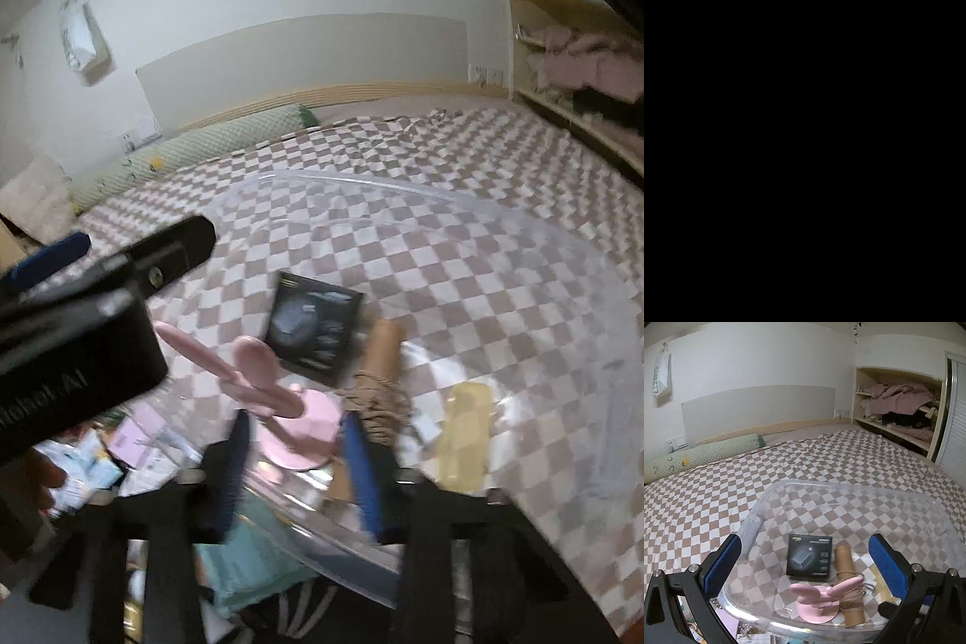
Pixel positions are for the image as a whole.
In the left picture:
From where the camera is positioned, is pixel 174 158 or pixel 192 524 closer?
pixel 192 524

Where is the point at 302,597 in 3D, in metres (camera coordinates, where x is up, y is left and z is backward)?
(-0.276, 0.013, -0.214)

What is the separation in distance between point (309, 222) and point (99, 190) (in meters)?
0.855

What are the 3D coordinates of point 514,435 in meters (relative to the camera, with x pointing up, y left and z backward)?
(-0.123, -0.222, -0.281)

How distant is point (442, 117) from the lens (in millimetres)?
744

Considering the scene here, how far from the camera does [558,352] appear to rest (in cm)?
32.1

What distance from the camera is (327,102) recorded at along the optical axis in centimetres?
86.9

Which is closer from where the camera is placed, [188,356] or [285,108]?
[188,356]

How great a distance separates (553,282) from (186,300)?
2.000ft

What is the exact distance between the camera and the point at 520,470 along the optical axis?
0.840 ft

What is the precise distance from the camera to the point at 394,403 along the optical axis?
289 mm

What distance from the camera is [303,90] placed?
32.40 inches

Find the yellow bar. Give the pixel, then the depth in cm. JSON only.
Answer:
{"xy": [464, 435], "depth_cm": 29.0}

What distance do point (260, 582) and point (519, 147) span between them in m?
1.035

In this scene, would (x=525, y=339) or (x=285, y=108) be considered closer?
(x=525, y=339)

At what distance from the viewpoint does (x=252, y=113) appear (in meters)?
0.849

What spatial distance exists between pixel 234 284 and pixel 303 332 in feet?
0.619

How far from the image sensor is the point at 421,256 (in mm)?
453
